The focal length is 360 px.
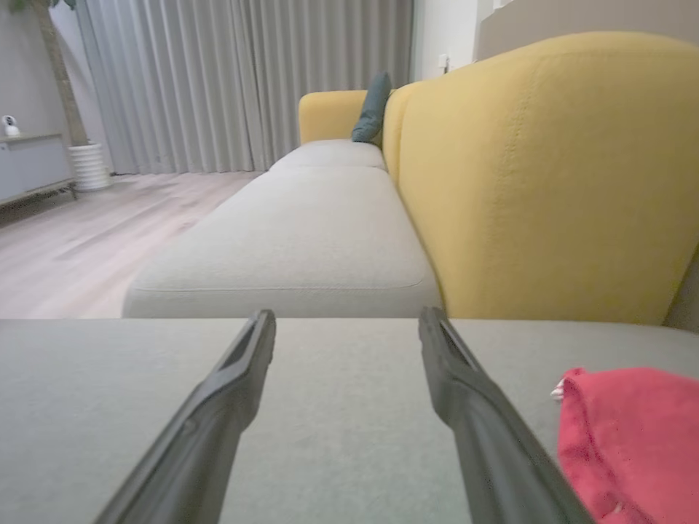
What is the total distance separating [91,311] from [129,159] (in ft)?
10.425

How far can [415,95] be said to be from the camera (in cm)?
127.5

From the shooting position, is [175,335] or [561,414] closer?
[561,414]

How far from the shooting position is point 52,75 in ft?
9.516

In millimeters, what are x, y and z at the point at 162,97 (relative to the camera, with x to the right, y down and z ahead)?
(-1806, -1587, 3511)

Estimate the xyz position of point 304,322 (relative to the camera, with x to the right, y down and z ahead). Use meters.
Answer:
(-0.052, 0.070, 0.413)

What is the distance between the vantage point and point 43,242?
1.857 metres

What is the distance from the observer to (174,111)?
3.564 meters

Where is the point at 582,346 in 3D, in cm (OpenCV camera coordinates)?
(23.8, 8.6, 36.3)

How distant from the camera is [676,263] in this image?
476 millimetres

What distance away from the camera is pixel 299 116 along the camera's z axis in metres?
2.804

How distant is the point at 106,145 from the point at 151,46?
41.75 inches

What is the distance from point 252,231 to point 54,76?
3372mm

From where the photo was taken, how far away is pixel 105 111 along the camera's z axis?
3.546 m

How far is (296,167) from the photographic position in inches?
61.72

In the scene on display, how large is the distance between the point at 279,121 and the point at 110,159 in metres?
1.818

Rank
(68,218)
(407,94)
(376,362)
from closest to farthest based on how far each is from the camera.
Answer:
1. (376,362)
2. (407,94)
3. (68,218)

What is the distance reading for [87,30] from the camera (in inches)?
128.48

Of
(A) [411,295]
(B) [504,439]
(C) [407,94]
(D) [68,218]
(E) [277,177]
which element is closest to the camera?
(B) [504,439]

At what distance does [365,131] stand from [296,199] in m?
1.512

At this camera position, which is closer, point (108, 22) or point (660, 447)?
point (660, 447)

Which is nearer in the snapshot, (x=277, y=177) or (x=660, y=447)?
(x=660, y=447)

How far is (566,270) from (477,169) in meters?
0.181
